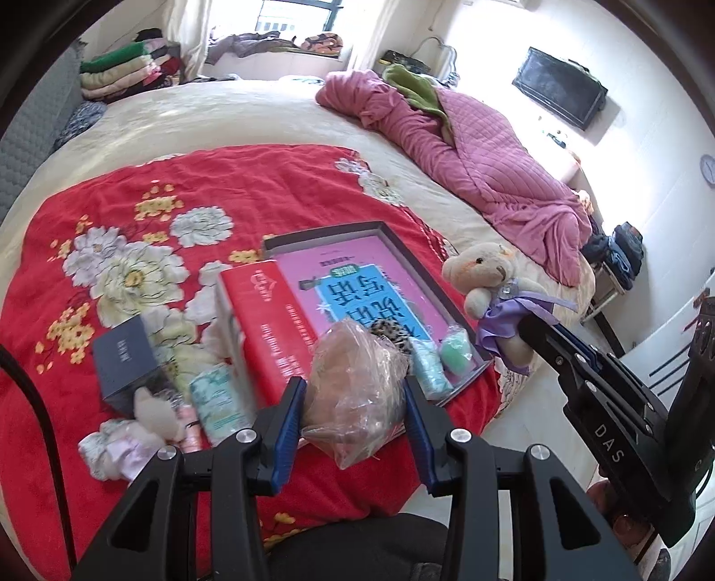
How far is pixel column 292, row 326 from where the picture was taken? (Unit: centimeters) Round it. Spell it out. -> twenty-five centimetres
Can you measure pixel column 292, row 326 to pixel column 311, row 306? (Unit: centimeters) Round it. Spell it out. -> twelve centimetres
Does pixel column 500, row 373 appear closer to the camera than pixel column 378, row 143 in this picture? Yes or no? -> yes
